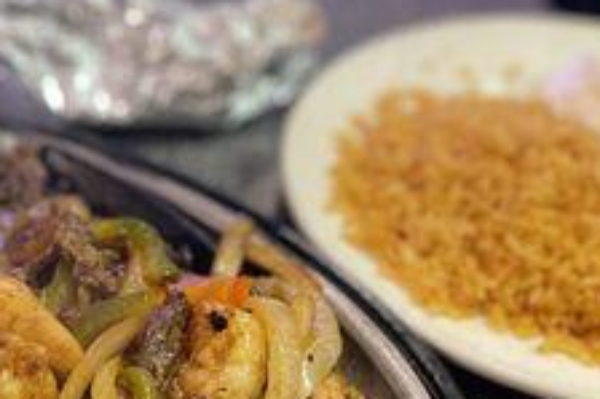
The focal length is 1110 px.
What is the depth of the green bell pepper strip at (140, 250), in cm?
29.8
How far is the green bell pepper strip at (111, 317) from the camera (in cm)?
27.7
